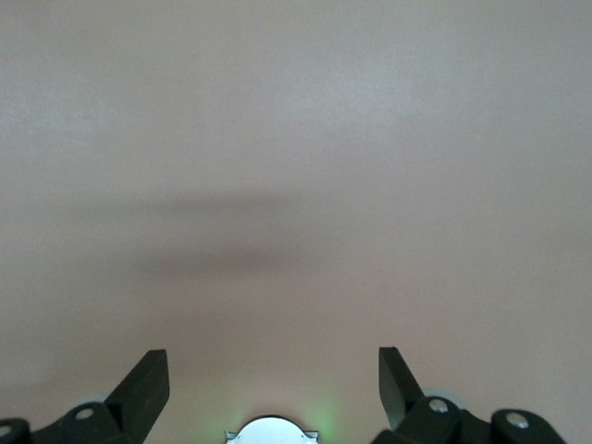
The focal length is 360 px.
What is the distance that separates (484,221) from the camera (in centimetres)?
60.4

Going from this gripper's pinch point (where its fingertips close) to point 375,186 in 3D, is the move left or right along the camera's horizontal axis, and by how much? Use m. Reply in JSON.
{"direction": "right", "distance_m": 0.137}

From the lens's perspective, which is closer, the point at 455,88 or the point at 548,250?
the point at 455,88

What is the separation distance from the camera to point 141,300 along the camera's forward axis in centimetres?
63.4

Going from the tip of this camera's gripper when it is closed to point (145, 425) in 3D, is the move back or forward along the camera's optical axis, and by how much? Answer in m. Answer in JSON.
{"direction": "back", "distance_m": 0.035}

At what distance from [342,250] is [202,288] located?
255 millimetres

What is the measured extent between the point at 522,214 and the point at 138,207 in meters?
0.65

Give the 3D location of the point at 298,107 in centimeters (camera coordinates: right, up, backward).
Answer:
(0.0, 18.2, -56.2)

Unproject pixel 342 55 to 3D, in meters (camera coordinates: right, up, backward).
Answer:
(0.068, 0.257, -0.547)

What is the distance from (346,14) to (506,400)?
0.75 metres

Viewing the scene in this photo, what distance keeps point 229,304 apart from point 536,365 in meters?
0.58

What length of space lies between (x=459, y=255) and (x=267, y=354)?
1.266 feet

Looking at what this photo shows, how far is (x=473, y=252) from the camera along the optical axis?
616mm

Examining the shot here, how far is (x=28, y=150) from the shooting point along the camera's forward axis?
576 mm

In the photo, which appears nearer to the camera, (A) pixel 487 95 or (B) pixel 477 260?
(A) pixel 487 95

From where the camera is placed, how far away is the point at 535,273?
625 mm

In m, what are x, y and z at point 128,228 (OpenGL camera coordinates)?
(-0.289, -0.009, -0.605)

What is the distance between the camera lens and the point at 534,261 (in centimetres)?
62.0

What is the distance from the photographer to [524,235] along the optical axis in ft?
2.00

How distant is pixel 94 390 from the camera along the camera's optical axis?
675 millimetres

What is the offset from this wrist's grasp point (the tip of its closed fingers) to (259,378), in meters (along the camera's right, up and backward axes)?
(-0.062, -0.233, -0.508)

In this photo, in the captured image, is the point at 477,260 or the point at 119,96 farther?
the point at 477,260

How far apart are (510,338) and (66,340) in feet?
2.68

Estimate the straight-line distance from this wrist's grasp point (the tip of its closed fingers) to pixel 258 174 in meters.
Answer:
0.45

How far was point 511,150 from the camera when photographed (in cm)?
57.8
